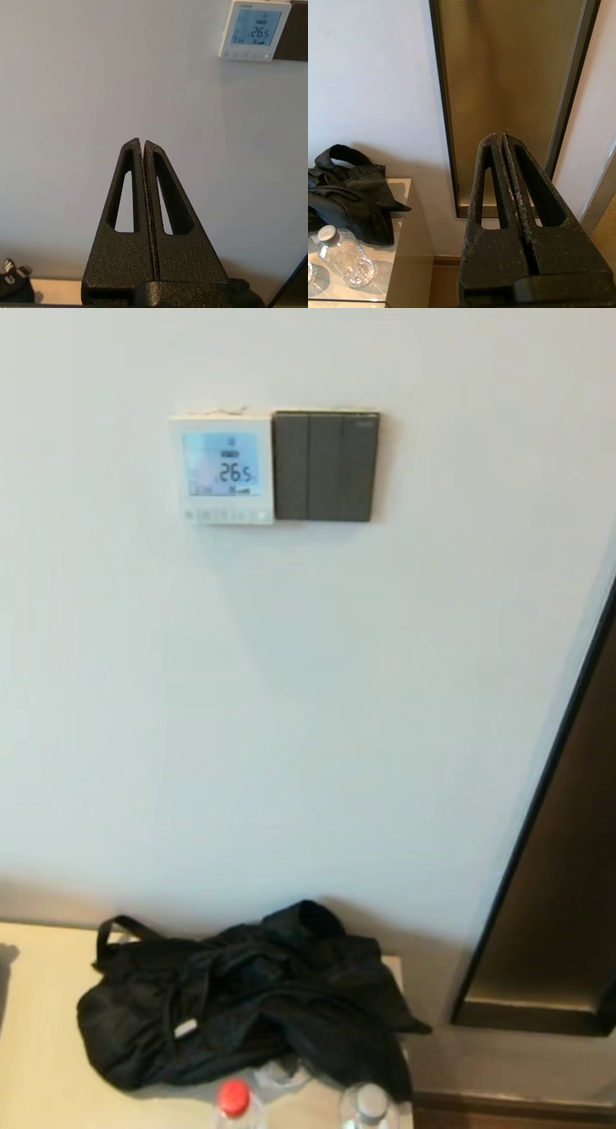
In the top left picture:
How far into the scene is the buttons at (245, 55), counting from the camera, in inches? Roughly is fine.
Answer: 19 in.
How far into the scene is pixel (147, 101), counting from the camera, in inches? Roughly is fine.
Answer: 20 in.
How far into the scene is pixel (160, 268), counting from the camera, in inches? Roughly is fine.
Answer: 3 in.
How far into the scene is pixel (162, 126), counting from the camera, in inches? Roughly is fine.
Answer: 22 in.
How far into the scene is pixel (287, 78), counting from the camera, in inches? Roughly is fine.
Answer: 21 in.
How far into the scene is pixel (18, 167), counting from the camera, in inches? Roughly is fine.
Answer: 22 in.
